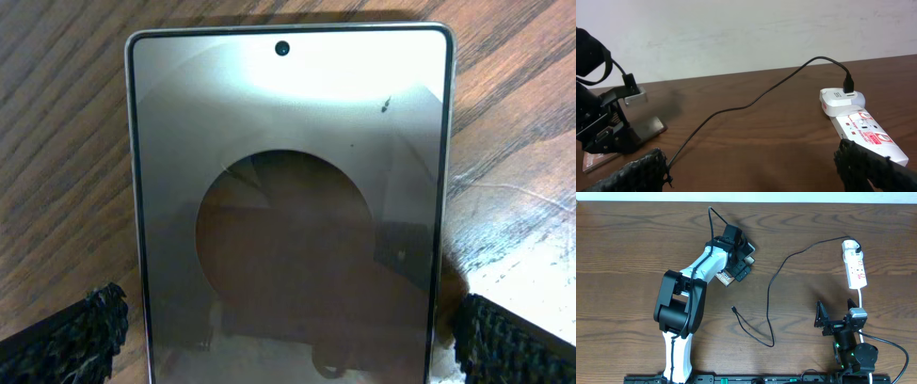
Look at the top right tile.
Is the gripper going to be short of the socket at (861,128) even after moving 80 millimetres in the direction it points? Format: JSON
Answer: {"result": true}
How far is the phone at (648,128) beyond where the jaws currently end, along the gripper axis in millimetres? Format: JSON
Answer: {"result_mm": 270}
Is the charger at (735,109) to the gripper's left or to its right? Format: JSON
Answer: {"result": "left"}
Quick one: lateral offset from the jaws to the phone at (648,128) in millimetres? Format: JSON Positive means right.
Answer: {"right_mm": -235}
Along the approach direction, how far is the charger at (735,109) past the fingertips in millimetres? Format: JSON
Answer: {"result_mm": 310}
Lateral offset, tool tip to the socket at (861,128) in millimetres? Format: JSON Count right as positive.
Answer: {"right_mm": 192}
